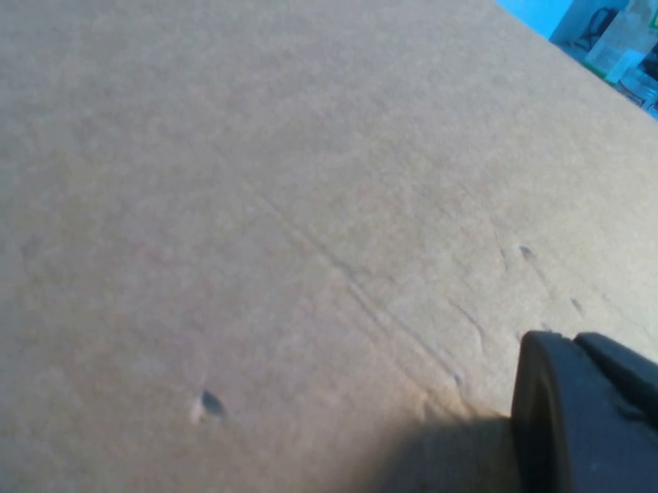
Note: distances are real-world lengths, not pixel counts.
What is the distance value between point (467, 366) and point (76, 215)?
0.093 m

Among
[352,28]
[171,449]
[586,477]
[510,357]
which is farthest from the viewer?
[352,28]

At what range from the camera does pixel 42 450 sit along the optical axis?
0.099 m

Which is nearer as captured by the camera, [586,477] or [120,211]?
[586,477]

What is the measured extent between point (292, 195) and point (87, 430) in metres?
0.080

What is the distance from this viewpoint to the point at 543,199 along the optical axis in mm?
212

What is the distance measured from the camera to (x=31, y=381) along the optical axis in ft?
0.346

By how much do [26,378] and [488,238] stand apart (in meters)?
0.129

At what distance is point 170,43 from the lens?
18.7 centimetres

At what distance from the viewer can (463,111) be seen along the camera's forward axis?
23.2cm

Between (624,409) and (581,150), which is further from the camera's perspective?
(581,150)

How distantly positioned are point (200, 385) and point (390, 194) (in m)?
0.087

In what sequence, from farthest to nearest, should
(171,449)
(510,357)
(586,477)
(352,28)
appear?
(352,28)
(510,357)
(171,449)
(586,477)

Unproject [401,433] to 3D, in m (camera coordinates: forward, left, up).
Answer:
(0.127, -0.016, -0.036)

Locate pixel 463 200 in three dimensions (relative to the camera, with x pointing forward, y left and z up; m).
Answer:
(0.192, -0.043, 0.017)

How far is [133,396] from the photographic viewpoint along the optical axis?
110mm

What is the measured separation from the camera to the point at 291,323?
0.442 ft

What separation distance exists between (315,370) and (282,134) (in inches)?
3.06

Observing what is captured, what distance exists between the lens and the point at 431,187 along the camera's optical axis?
19.0 cm

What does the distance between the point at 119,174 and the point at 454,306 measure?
0.088 m

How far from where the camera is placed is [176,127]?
16.2 cm

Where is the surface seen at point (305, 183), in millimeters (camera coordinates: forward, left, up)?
(168, 4, 19)

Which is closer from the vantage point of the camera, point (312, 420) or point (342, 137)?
point (312, 420)
